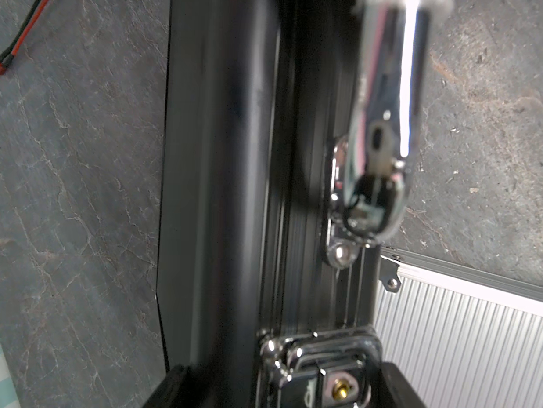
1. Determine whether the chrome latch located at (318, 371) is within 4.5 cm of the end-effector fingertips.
Yes
